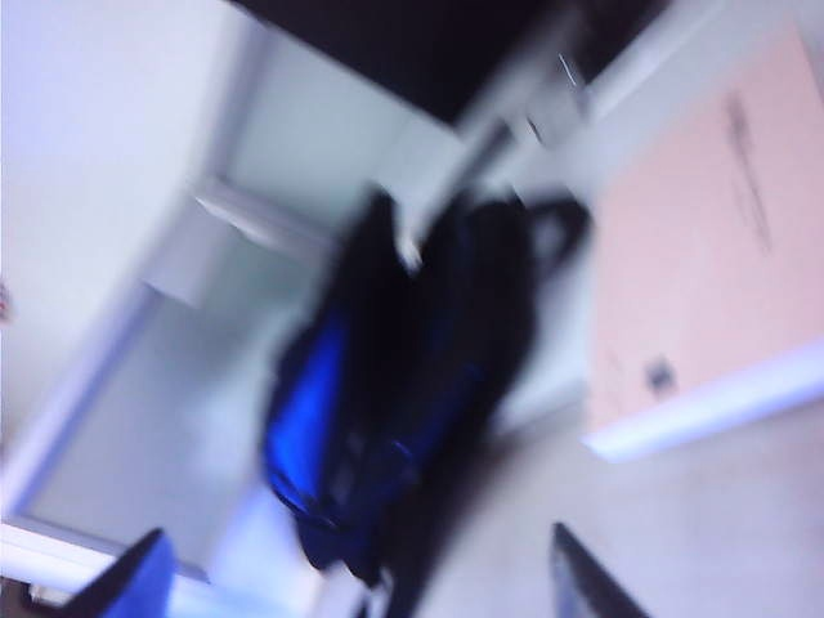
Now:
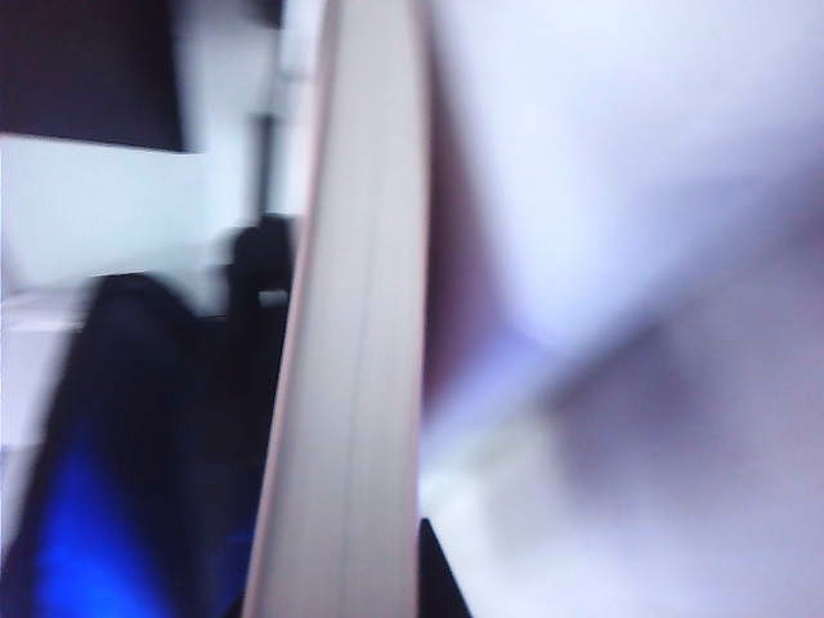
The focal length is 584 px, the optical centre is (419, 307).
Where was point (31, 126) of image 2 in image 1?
[365, 66]
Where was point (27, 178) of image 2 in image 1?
[294, 98]
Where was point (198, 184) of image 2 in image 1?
[415, 154]
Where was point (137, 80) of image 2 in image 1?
[460, 65]
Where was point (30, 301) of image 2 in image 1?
[224, 191]
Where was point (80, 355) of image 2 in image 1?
[366, 231]
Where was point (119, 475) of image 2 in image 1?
[359, 321]
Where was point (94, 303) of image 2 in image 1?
[374, 202]
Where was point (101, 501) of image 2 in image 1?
[349, 331]
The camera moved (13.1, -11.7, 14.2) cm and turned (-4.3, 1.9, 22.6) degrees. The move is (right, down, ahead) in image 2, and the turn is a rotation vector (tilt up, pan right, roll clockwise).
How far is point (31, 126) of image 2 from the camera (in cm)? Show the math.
Match in image 1: (365, 66)
Lens distortion: small
Corrected for the turn = (365, 66) rotated by (4.3, -1.9, -22.6) degrees = (243, 58)
Parallax in x = 243 − 31 = 212 px
Pixels from centre = 243 − 419 = -176 px
Depth = (focal length × move right − pixels from centre × move ahead) / parallax = (584 × 13.1 − (-176) × 14.2) / 212 = (7650.4 − (-2499.2)) / 212 = 10149.6 / 212 = 47.9 cm
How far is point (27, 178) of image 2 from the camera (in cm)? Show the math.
Match in image 1: (294, 98)
Lens distortion: small
Corrected for the turn = (294, 98) rotated by (4.3, -1.9, -22.6) degrees = (188, 117)
Parallax in x = 188 − 27 = 161 px
Pixels from centre = 188 − 419 = -231 px
Depth = (focal length × move right − pixels from centre × move ahead) / parallax = (584 × 13.1 − (-231) × 14.2) / 161 = (7650.4 − (-3280.2)) / 161 = 10930.6 / 161 = 67.9 cm
